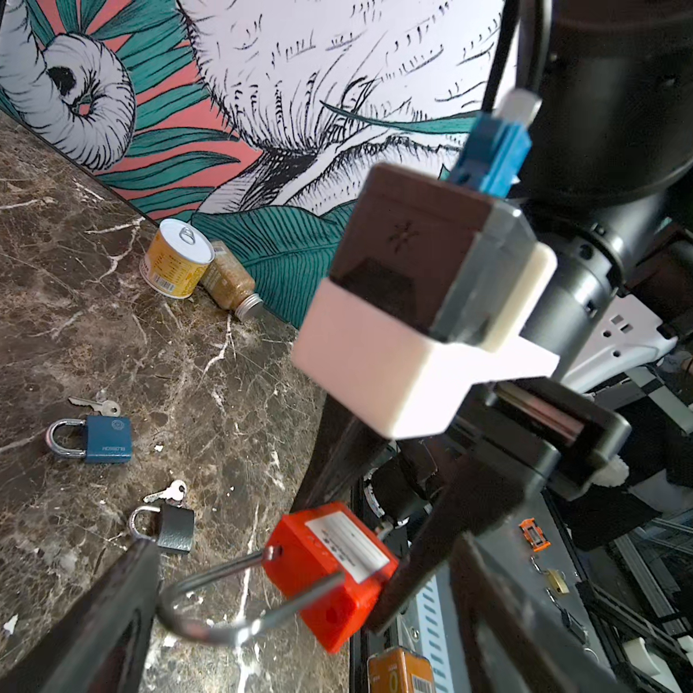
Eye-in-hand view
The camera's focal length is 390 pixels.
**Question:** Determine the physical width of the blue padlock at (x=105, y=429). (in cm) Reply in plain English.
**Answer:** Best guess: 3.6 centimeters.

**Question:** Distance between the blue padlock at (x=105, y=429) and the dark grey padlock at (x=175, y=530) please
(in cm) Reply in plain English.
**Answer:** Looks like 9.6 centimeters.

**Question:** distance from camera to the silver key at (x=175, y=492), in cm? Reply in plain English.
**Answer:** Around 33.7 centimeters.

